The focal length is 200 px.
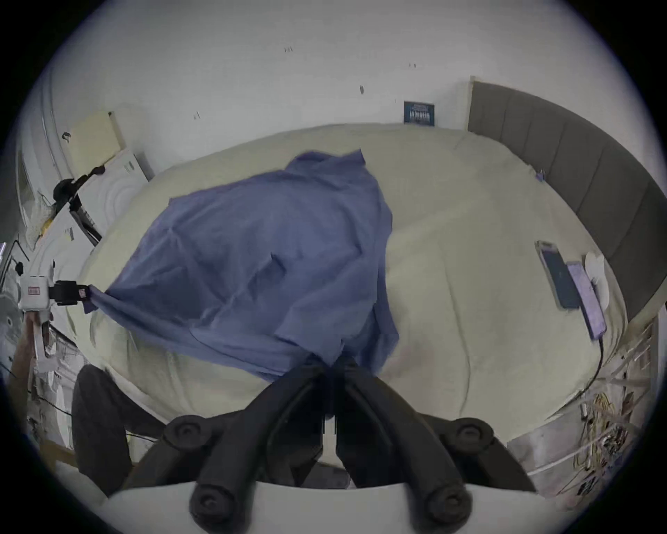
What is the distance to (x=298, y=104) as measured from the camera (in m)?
0.789

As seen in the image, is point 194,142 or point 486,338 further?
point 194,142

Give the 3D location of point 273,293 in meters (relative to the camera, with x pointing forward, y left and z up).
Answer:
(0.227, 0.071, -0.031)

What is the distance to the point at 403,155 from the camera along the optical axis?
1.522ft

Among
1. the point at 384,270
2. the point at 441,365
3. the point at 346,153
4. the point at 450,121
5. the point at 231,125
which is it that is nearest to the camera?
the point at 441,365

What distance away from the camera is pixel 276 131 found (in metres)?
0.905

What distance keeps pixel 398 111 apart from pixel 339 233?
3.228ft

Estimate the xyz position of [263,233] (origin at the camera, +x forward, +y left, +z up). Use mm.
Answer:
(308, 114, 55)

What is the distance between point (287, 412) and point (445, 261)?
0.867ft

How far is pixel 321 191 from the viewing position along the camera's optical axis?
353 mm

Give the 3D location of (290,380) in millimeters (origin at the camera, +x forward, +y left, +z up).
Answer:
(77, 19, -50)

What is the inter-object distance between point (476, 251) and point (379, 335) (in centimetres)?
20.4

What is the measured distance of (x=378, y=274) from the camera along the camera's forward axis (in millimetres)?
230

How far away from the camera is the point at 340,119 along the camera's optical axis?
2.803ft

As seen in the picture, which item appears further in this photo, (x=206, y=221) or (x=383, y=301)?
(x=206, y=221)

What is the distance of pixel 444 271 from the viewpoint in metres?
0.240

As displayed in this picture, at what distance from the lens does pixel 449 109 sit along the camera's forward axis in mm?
720

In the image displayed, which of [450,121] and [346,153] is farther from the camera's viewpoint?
[450,121]

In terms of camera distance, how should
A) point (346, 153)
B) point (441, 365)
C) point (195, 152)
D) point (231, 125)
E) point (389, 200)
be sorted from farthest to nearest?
1. point (195, 152)
2. point (231, 125)
3. point (346, 153)
4. point (389, 200)
5. point (441, 365)

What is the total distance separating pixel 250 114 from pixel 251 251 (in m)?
1.028

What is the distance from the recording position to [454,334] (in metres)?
0.189

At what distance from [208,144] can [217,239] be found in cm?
111.5

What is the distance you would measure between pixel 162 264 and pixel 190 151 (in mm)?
1185
